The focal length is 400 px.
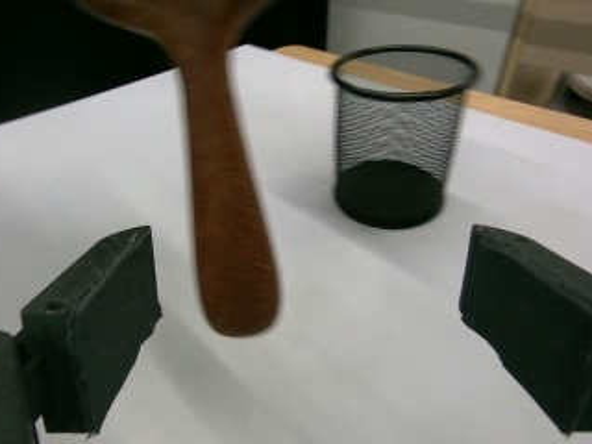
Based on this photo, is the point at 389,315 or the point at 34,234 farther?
the point at 34,234

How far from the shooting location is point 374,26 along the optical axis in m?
1.59

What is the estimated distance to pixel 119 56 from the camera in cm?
100.0

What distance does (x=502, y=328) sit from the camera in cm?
8.6

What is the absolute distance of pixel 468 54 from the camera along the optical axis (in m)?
1.39

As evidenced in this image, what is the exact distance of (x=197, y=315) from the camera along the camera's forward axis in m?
0.23

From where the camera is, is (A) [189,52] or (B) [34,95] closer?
(A) [189,52]

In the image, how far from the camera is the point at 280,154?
37.1cm

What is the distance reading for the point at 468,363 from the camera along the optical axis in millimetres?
206

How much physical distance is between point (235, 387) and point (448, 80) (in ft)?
0.74

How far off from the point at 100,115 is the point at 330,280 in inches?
14.16

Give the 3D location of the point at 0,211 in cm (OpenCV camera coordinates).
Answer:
(-24.3, -0.8, 31.7)

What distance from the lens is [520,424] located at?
18.3 centimetres

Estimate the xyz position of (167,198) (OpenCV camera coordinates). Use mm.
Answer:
(-105, -19, 324)

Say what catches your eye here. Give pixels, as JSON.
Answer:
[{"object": "mesh cup", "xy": [402, 139]}]

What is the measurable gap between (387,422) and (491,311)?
11.9 cm

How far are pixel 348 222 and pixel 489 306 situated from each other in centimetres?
20.5

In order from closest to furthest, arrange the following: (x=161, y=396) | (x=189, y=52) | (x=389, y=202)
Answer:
(x=189, y=52) < (x=161, y=396) < (x=389, y=202)
